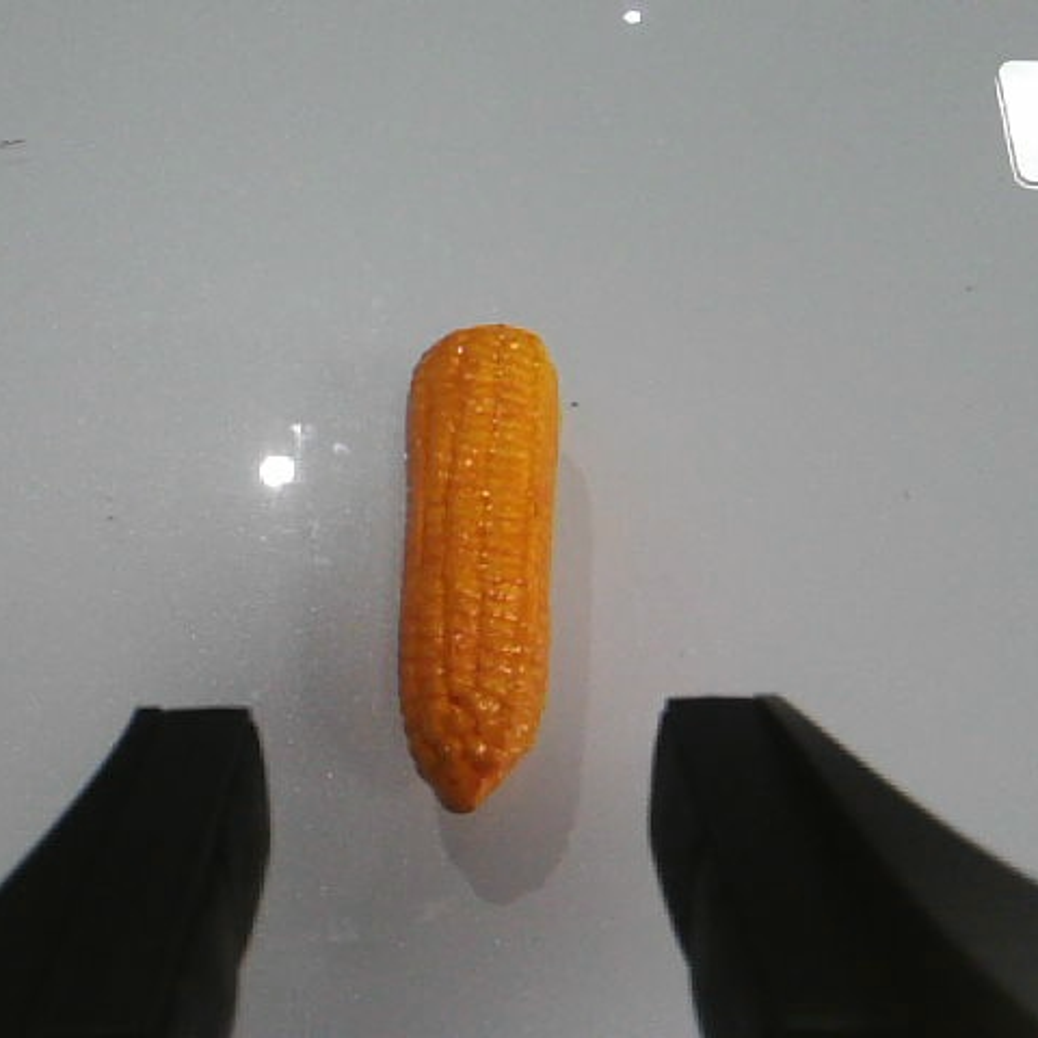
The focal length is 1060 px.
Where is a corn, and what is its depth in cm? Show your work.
Position in the image: (481, 401)
Edges: (470, 810), (486, 328)
Size in pixels = sqrt((486 - 470)**2 + (810 - 328)**2) = 482 px
Actual size ~ 13.1 cm
Distance = focal length * actual size / size in pixels = 1060 * 13.1 / 482 = 28.8 cm
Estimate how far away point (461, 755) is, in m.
0.26
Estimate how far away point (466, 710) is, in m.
0.26
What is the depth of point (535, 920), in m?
0.27
